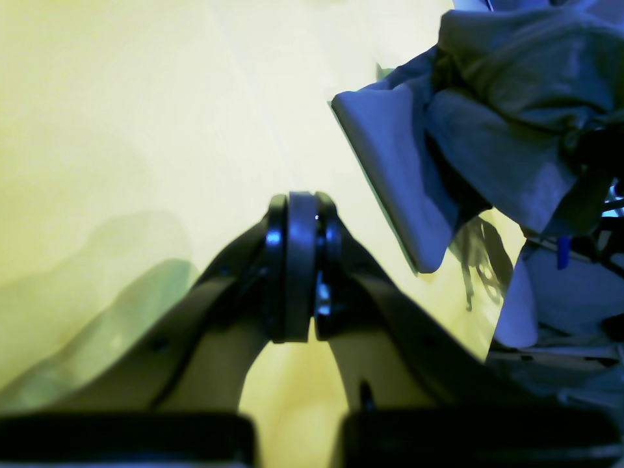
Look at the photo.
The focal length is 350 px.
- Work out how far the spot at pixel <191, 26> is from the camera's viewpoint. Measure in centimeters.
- 19.9 cm
